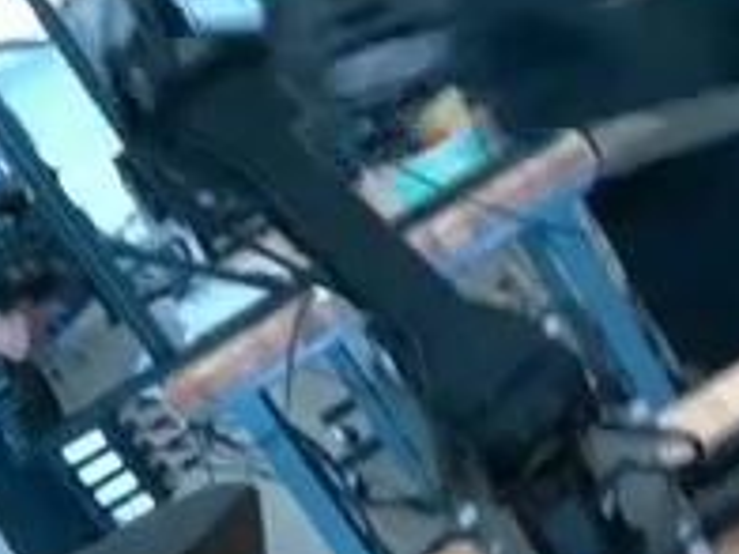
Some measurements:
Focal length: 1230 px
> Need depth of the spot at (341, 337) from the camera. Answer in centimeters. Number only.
193.6
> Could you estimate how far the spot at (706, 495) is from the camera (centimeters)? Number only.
68.6
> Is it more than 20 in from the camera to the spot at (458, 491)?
yes
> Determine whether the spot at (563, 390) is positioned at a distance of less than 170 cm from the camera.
yes
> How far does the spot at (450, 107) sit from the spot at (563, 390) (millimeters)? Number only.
297
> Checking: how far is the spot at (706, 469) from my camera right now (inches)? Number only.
27.8
